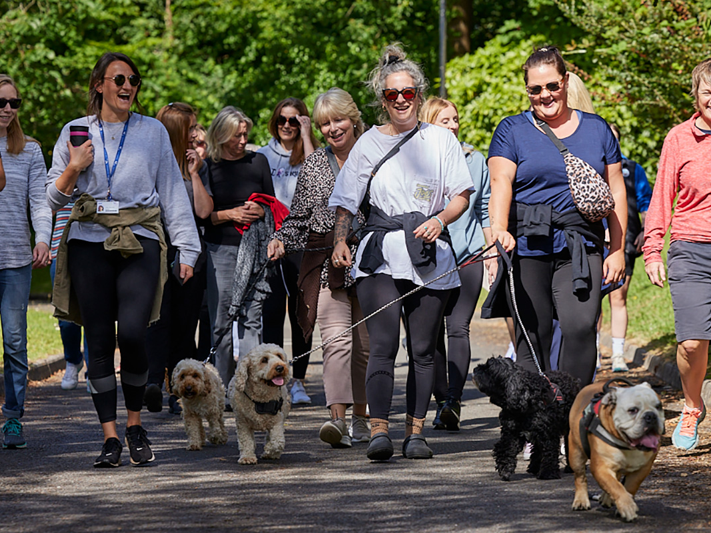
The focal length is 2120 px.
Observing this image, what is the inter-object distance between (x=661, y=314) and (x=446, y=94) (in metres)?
20.7

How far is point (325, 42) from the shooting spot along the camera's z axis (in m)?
57.2

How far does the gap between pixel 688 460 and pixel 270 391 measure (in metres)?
2.58

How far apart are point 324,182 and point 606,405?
223 inches

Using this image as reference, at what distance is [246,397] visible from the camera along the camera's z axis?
13023 mm

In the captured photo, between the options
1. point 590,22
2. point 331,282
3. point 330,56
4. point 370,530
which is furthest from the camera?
point 330,56

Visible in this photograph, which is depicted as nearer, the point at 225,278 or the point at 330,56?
the point at 225,278

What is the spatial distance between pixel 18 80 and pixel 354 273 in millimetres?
29214

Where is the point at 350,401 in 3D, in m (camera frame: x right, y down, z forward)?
(-0.03, 0.89, 14.02)

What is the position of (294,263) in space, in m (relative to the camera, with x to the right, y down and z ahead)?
(-0.49, -0.02, 17.09)

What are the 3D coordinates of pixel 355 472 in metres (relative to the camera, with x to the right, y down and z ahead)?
(0.00, 1.15, 11.87)

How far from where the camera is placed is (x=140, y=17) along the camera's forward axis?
7168 centimetres

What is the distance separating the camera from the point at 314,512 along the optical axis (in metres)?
9.90

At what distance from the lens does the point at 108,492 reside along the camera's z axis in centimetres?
1077

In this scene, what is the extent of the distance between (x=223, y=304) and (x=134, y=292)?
17.7 feet

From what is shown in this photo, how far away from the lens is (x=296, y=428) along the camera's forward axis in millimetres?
15437

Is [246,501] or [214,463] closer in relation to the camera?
[246,501]

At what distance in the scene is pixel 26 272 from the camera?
14.3m

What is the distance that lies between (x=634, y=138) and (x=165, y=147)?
2568 cm

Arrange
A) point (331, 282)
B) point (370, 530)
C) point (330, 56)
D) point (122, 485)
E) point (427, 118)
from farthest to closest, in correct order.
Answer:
1. point (330, 56)
2. point (427, 118)
3. point (331, 282)
4. point (122, 485)
5. point (370, 530)

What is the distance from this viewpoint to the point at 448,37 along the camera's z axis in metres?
55.3

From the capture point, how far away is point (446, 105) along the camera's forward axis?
1678 cm

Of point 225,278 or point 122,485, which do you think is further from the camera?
point 225,278
